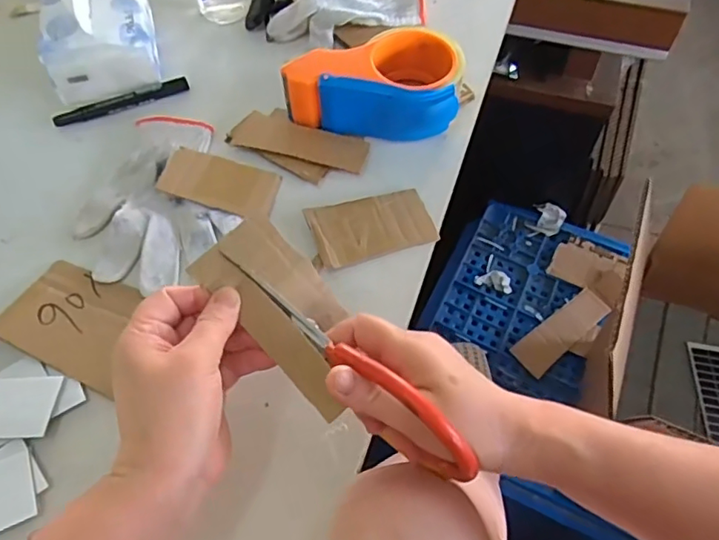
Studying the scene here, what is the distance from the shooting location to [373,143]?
20.35 inches

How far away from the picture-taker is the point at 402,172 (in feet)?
1.651

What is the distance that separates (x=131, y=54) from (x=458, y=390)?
0.448 m

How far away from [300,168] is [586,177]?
618 mm

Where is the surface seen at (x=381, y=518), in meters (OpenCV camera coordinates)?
(0.011, 0.130, 0.296)

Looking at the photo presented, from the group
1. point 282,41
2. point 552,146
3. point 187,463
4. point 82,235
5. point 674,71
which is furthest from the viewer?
point 674,71

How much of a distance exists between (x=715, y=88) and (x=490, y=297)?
1.338 m

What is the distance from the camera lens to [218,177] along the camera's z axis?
492 millimetres

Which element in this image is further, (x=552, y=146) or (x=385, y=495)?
(x=552, y=146)

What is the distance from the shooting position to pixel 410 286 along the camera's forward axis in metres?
0.434

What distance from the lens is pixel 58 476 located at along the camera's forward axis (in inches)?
14.45

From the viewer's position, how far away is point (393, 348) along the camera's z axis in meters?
0.314

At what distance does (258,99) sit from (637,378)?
0.533m

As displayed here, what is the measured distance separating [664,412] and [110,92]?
26.51 inches

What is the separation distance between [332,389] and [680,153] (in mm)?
1657

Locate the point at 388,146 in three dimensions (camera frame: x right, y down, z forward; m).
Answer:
(0.026, -0.113, 0.515)

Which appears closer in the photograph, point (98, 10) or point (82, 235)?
point (82, 235)

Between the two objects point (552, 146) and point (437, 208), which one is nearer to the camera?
point (437, 208)

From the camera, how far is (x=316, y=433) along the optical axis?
14.93 inches

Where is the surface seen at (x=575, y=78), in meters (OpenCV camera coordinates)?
(0.302, -0.268, 0.786)

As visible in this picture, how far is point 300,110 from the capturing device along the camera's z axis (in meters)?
0.522

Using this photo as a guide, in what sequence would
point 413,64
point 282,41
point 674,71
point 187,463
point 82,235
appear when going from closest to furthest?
point 187,463 → point 82,235 → point 413,64 → point 282,41 → point 674,71

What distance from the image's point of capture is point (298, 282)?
0.342 meters
